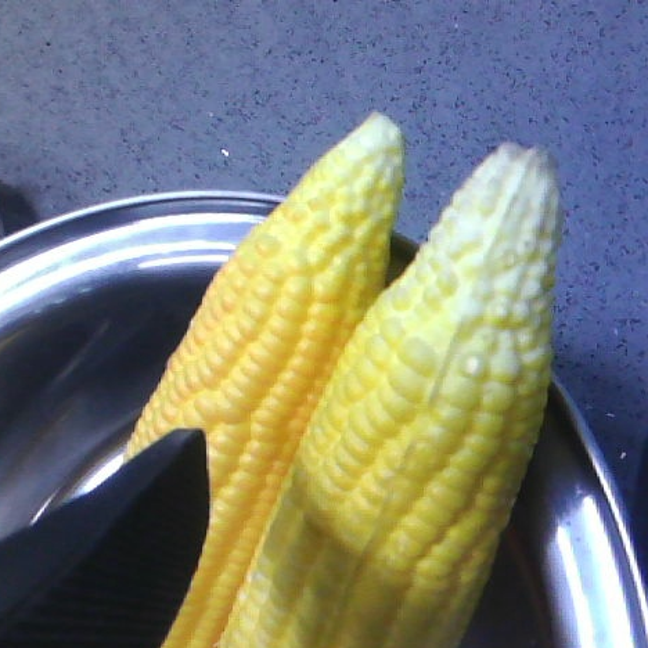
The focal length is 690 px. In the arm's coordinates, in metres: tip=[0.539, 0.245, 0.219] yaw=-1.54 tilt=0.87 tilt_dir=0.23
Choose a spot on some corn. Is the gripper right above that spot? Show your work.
Corn: pixel (370, 568)
Spot straight below the gripper: (428, 484)
Gap right in the image ~ -0.013 m
Gap up in the image ~ -0.013 m
Image right, in the arm's axes = (cos(yaw), sin(yaw)) = (cos(-1.54), sin(-1.54)) = (0.031, -1.000)
Image up, in the arm's axes = (-sin(yaw), cos(yaw)) = (1.000, 0.031)
Move = gap right * image right + gap up * image up = -0.013 * (0.031, -1.000) + (-0.013) * (1.000, 0.031) = (-0.013, 0.013) m
Goal = tip + move = (0.539, 0.245) + (-0.013, 0.013) = (0.526, 0.258) m
Distance to move = sqrt((-0.013)**2 + 0.013**2) = 0.018 m
Lined up (within 0.02 m)? 0.018 < 0.02, so yes
